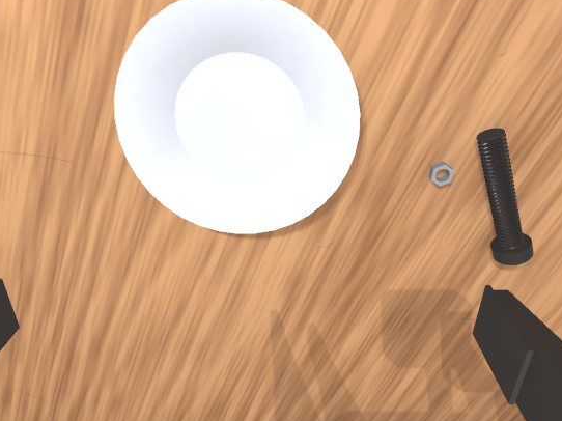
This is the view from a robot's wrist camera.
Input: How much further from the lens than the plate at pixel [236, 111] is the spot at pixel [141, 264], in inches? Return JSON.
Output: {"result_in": 2.2}
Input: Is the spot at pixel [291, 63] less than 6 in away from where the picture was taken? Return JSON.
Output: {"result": false}
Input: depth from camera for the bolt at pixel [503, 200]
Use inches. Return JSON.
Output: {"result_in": 10.4}
